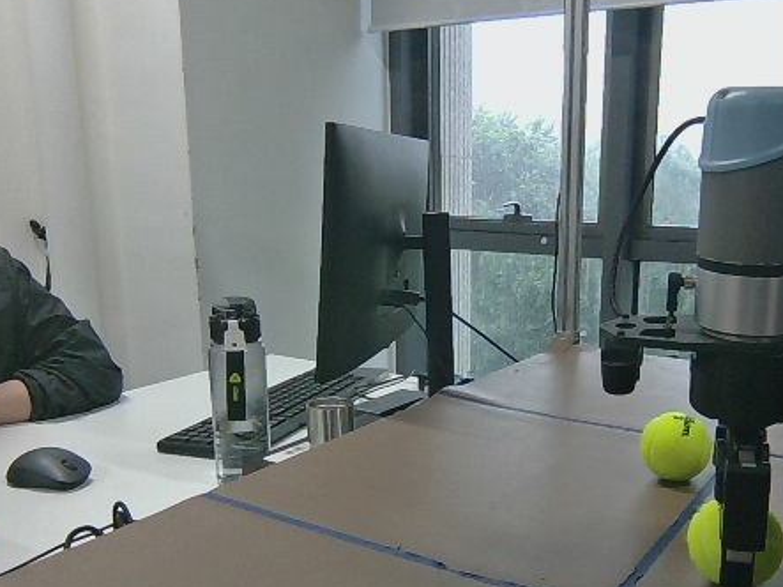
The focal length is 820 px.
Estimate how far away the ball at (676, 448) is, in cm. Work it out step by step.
Actual size ≈ 6.4 cm
Edge pixels: (676, 412), (676, 480)
Size in the image = 480 - 412 = 68 px
Depth = focal length * actual size / size in the image = 820 * 6.4 / 68 = 77.2 cm
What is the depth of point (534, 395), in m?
1.107
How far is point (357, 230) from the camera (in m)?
1.071
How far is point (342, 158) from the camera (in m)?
0.990
